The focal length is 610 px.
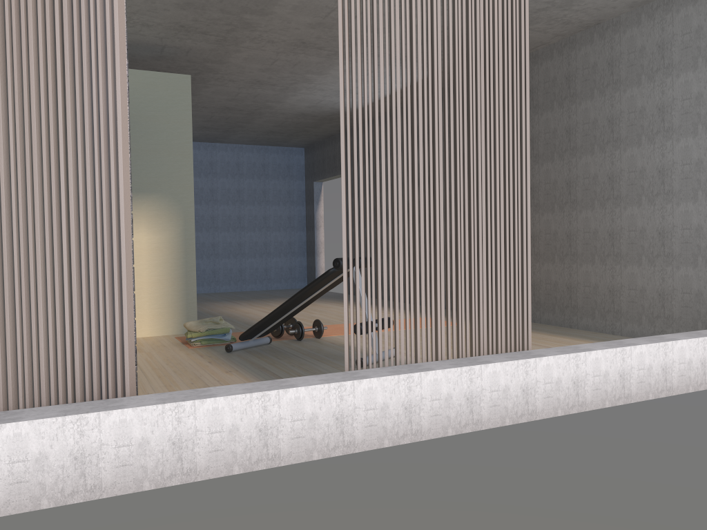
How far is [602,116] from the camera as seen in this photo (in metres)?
5.45

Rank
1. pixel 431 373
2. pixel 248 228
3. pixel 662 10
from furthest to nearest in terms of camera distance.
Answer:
pixel 248 228 > pixel 662 10 > pixel 431 373

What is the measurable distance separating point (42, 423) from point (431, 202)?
6.24ft

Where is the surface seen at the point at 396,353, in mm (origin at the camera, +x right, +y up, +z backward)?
(206, -424, -2929)

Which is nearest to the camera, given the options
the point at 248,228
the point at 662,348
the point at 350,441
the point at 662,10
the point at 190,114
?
the point at 350,441

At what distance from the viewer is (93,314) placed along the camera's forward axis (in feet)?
7.69

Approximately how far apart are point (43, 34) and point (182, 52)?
4.02 meters

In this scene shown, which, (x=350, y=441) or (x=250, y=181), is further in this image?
(x=250, y=181)

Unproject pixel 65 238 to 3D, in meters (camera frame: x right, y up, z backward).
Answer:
(-1.08, 0.10, -2.30)

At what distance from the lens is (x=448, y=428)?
2.81 m

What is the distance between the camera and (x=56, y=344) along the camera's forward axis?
231 centimetres

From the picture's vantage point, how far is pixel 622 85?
5.25m

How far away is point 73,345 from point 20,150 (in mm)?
748

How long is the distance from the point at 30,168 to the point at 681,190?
14.9ft

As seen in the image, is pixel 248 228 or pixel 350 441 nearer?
pixel 350 441

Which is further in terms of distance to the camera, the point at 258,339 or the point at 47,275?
the point at 258,339

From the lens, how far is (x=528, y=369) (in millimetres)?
3011

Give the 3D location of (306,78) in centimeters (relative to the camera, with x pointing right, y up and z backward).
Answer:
(-54, 215, -705)

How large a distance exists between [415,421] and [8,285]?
173 cm

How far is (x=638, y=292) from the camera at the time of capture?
16.9ft

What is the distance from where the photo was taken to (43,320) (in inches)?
89.5

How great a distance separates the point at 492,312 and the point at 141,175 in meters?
3.91

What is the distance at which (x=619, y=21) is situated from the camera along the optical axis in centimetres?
526
